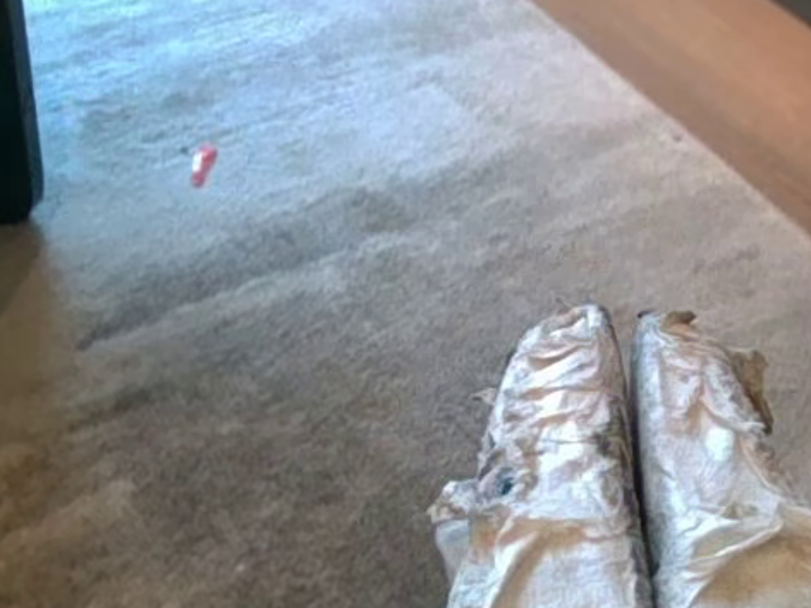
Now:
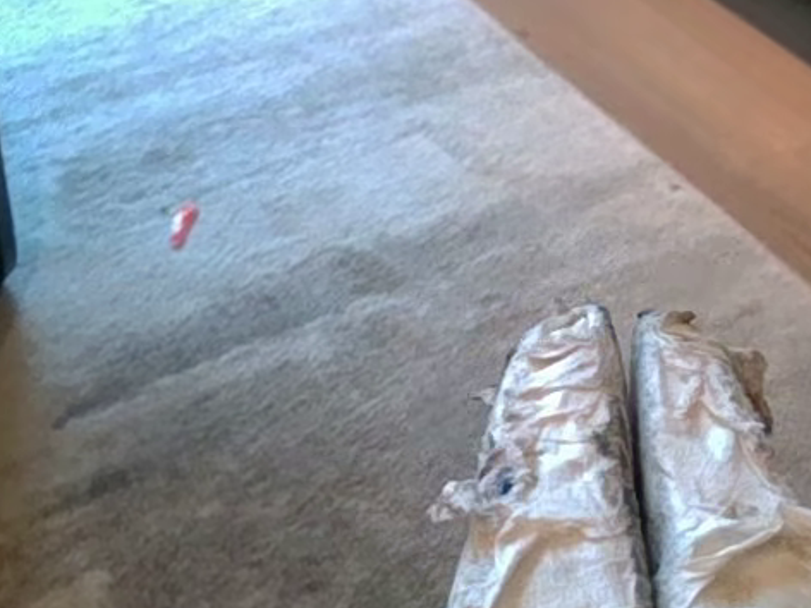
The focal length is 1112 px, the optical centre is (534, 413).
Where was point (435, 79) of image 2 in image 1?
[447, 33]
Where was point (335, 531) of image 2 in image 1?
[348, 449]
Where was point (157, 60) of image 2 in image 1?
[177, 10]
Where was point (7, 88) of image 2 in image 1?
[33, 32]
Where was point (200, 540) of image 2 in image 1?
[219, 454]
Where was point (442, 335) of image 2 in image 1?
[451, 271]
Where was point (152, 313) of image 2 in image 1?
[172, 246]
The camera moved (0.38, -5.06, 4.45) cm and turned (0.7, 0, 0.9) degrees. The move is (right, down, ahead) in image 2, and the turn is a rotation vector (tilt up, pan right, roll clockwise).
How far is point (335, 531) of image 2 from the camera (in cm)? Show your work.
In image 1: (348, 449)
Lens distortion: small
Without the rotation = (348, 449) rotated by (-0.7, 0, -0.9) degrees = (349, 466)
Disparity in y = 466 − 531 = -65 px
Pixels from centre = 466 − 413 = 53 px
Depth = (focal length × move down − pixels from centre × move ahead) / disparity = (1112 × (-5.06) − 53 × 4.45) / (-65) = (-5626.72 − 235.85) / (-65) = -5862.57 / (-65) = 90.2 cm
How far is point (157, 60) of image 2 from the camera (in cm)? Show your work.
In image 1: (177, 10)
Lens distortion: small
Without the rotation = (177, 10) rotated by (-0.7, 0, -0.9) degrees = (172, 31)
Disparity in y = 31 − 60 = -29 px
Pixels from centre = 31 − 413 = -382 px
Depth = (focal length × move down − pixels from centre × move ahead) / disparity = (1112 × (-5.06) − (-382) × 4.45) / (-29) = (-5626.72 − (-1699.9)) / (-29) = -3926.82 / (-29) = 135.4 cm
